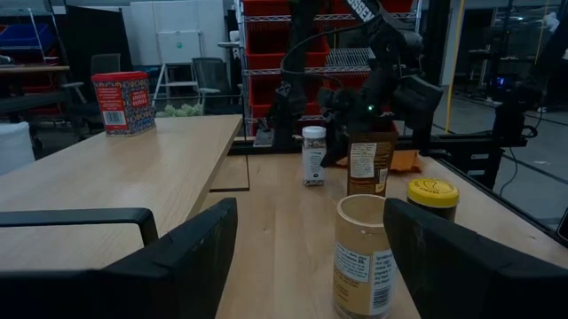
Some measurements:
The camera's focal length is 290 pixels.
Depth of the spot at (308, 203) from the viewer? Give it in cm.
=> It's roughly 50.2 centimeters from the lens.
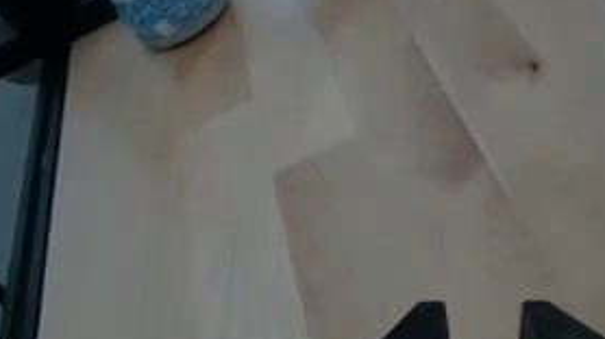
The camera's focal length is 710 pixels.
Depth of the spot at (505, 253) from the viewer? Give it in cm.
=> It's roughly 23.8 centimeters from the lens.
